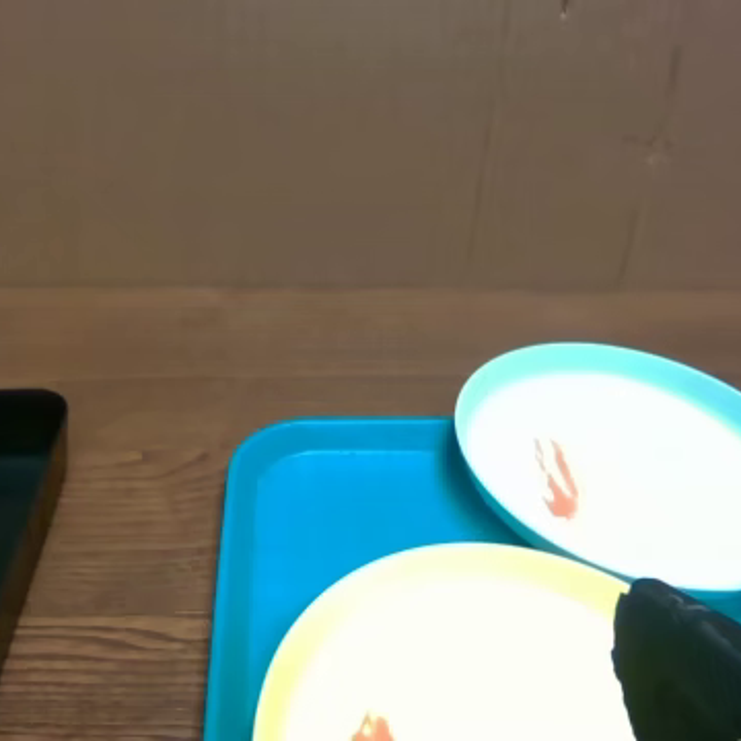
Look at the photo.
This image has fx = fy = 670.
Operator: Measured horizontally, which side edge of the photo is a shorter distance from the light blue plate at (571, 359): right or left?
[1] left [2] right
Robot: [2] right
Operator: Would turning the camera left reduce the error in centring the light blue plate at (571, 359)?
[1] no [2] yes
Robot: [1] no
